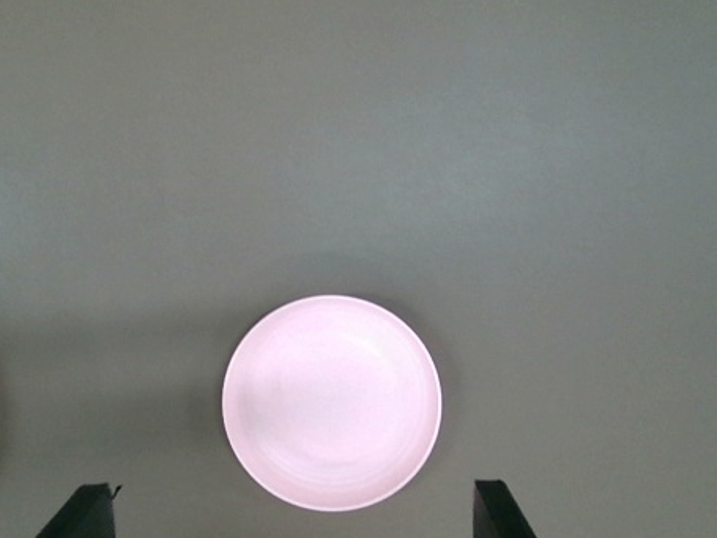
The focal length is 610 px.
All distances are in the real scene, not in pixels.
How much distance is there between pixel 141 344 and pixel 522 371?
1.180 ft

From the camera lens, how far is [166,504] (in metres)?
0.578

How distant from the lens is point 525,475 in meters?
0.583

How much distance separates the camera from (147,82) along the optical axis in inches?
21.73

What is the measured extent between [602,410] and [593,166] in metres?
0.228

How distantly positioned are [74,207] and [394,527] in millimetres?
429

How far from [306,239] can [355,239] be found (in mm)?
45

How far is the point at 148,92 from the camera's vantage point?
1.813ft

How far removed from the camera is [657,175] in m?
0.567

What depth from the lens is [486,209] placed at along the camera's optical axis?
1.856 feet

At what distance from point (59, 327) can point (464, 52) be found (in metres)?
0.455

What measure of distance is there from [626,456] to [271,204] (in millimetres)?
410

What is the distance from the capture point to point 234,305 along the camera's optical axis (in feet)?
1.859

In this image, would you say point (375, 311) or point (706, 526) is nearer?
point (375, 311)

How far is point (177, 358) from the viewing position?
56.9 centimetres

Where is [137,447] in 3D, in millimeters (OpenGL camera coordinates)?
(-212, -171, -574)

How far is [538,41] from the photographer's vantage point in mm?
557

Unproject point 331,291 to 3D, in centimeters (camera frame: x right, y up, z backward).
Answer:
(-2.6, -2.1, -56.7)

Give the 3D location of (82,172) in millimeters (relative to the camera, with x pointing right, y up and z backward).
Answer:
(-257, 90, -556)
